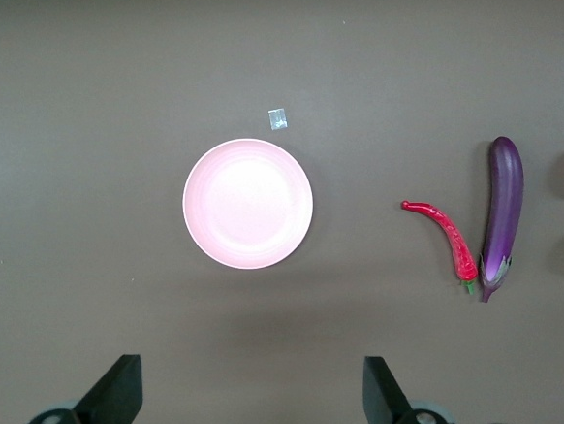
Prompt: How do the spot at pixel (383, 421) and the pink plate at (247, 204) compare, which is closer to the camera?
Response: the spot at pixel (383, 421)

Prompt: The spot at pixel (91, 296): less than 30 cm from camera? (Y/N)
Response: N

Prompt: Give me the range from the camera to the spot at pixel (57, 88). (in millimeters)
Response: 592 mm

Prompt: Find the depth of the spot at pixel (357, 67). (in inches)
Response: 22.6 in

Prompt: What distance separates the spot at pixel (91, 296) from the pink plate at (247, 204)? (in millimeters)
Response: 306 mm

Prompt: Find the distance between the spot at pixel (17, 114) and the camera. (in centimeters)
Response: 59.7 cm

